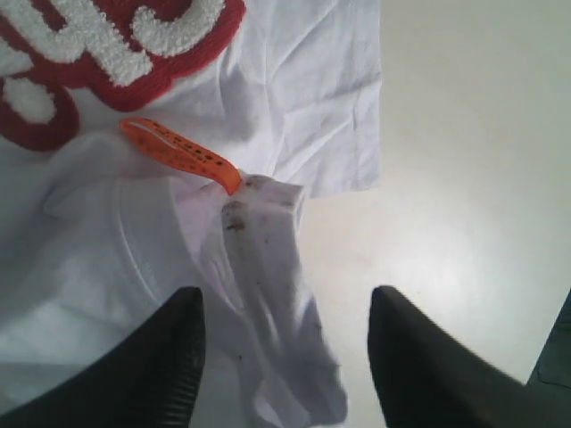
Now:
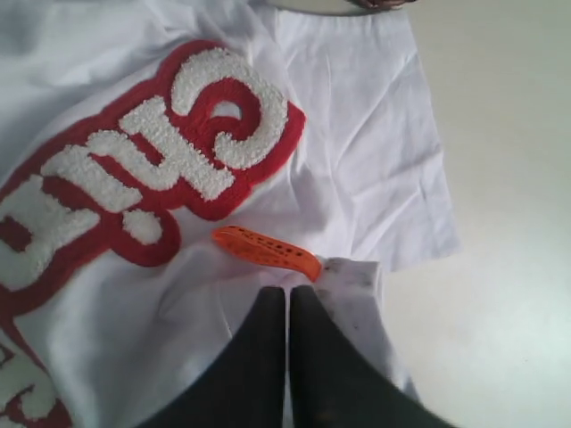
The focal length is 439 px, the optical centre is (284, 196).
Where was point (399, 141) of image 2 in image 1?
[341, 62]
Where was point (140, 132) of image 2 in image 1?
out of view
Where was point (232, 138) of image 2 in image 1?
[155, 17]
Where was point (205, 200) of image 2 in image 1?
[115, 84]
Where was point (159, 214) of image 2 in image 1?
[53, 90]
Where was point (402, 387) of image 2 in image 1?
[304, 306]
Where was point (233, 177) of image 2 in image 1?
[151, 64]
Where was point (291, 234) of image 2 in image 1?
[212, 140]
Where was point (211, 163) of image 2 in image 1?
[126, 42]
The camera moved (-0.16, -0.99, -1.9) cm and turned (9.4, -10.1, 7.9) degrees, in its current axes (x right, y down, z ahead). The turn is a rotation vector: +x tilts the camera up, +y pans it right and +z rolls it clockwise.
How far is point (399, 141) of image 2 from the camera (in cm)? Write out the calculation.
In image 1: (341, 62)
Lens distortion: small
Without the rotation = (341, 62) rotated by (-9.4, 10.1, -7.9) degrees = (404, 123)
Disparity in y = 123 - 141 = -18 px
Pixels from centre = 123 - 196 = -73 px
Depth = (focal length * move down - pixels from centre * move ahead) / disparity = (439 * (-0.99) - (-73) * (-1.9)) / (-18) = (-434.61 - 138.7) / (-18) = -573.31 / (-18) = 31.9 cm
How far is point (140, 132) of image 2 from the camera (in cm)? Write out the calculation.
In image 1: out of view, so can't triangulate
Estimated depth: about 23.4 cm
